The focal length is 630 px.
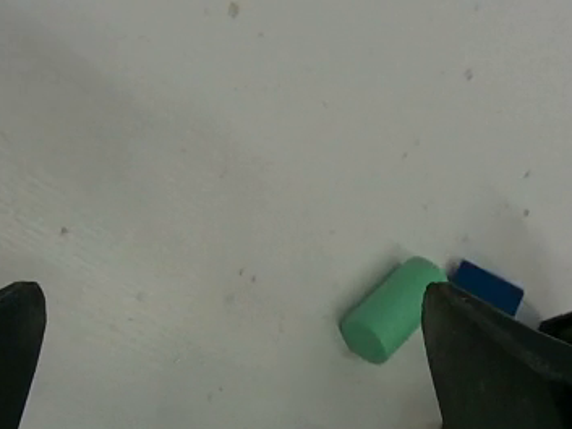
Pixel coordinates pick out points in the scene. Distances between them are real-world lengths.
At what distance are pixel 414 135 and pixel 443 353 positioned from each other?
25.6 cm

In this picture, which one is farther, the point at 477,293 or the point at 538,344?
the point at 477,293

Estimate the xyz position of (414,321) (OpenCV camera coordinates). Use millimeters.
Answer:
(69, 58, 342)

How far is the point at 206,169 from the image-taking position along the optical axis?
288mm

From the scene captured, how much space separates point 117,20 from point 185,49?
0.033 metres

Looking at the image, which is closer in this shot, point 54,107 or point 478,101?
point 54,107

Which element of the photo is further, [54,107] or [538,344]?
[54,107]

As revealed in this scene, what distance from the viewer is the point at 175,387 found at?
10.82 inches

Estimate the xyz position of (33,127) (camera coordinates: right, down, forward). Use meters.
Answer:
(-0.097, -0.034, 0.239)

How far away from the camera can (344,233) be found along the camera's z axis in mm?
340

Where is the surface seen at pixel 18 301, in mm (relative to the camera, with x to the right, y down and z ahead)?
(-58, 19, 134)

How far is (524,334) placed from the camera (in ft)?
0.352

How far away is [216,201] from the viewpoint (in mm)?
290

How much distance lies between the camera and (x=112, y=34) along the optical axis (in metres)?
0.260

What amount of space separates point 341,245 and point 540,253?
0.638ft

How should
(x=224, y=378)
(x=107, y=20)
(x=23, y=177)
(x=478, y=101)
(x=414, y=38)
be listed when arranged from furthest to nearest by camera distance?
(x=478, y=101) > (x=414, y=38) > (x=224, y=378) > (x=107, y=20) > (x=23, y=177)

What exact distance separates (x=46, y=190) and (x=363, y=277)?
17.8 centimetres

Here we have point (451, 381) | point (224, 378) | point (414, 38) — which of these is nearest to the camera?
point (451, 381)

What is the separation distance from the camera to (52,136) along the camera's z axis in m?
0.244

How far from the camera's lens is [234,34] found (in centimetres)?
29.9

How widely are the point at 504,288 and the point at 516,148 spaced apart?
10.4 cm

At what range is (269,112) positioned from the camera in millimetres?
311

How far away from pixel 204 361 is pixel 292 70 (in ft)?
0.491
